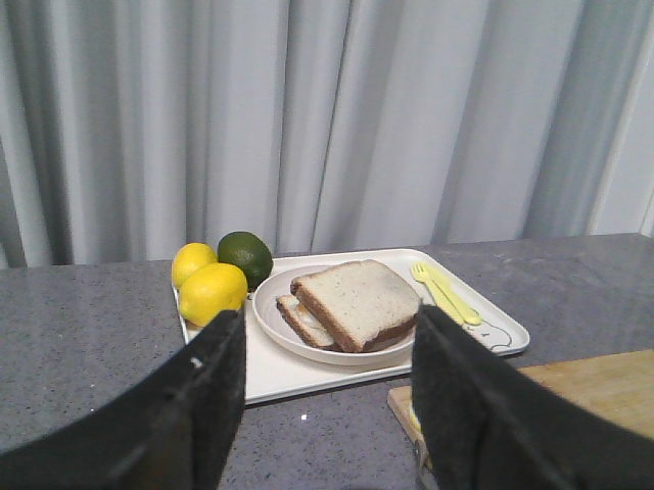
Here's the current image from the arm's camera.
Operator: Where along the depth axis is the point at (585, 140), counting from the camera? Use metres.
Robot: 0.890m
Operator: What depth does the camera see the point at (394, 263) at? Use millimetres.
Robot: 747mm
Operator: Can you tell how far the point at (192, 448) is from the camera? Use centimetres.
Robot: 8.1cm
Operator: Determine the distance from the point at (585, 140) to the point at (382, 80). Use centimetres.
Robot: 41.0cm
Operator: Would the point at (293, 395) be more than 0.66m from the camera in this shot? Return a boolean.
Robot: false
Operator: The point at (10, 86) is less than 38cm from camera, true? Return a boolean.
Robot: false
